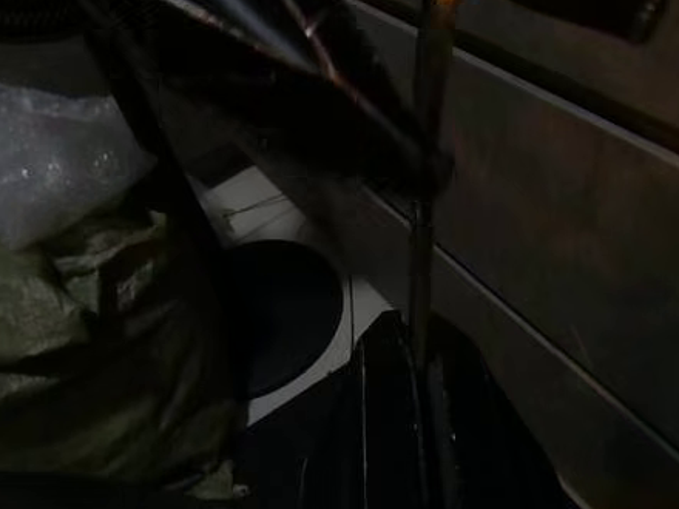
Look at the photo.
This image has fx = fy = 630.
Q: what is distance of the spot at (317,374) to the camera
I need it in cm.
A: 95.5 cm
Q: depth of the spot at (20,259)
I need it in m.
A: 0.723 m
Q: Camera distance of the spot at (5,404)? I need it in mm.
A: 709 mm
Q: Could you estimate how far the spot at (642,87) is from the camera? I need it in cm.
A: 27.7 cm
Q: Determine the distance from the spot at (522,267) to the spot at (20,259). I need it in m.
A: 0.567 m
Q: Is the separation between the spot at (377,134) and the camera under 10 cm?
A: yes
